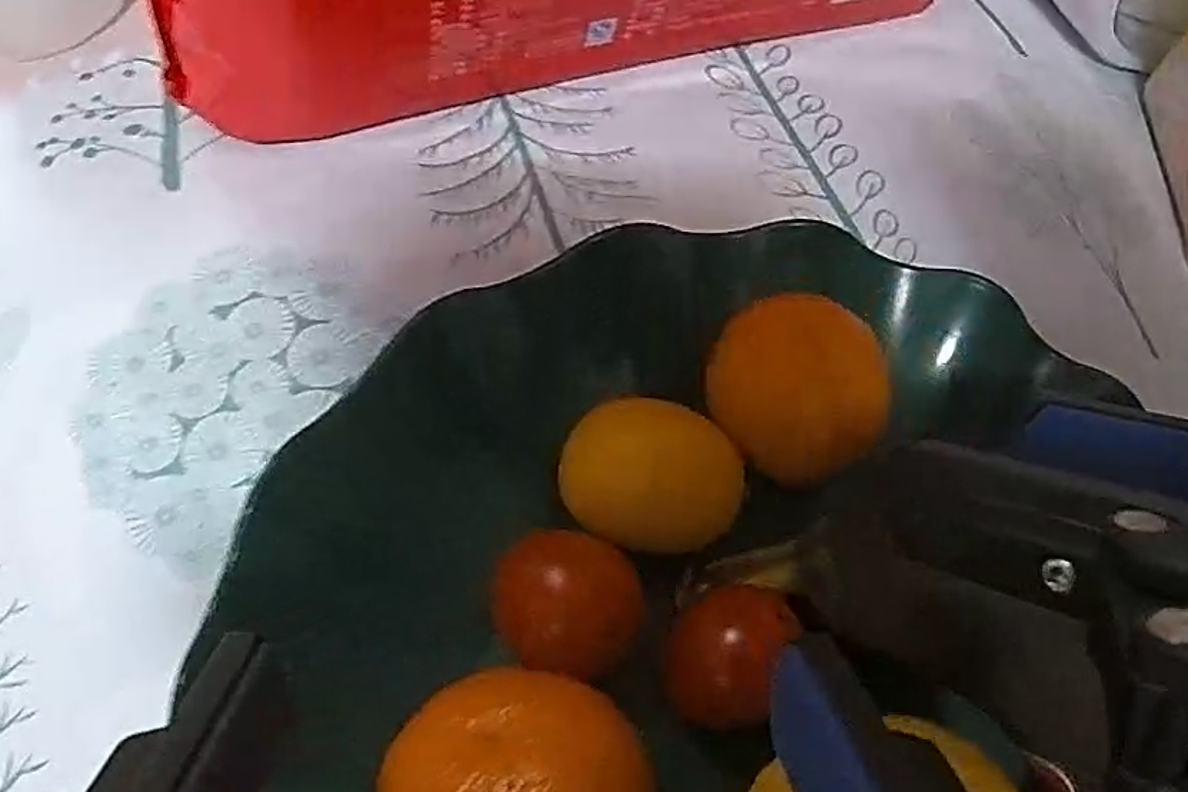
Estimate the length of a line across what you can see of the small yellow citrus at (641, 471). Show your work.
True size: about 3.7 cm
Endpoints: (568, 435), (737, 519)
Size in pixels = sqrt((737 - 568)^2 + (519 - 435)^2) = 189 px
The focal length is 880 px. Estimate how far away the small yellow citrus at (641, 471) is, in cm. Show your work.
Depth = focal length * true size / size in pixels = 880 * 3.7 / 189 = 17.2 cm
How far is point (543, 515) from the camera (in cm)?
18.4
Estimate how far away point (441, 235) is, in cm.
22.6
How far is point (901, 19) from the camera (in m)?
0.287
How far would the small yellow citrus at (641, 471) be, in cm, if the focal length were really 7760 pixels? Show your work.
Depth = focal length * true size / size in pixels = 7760 * 3.7 / 189 = 151.9 cm
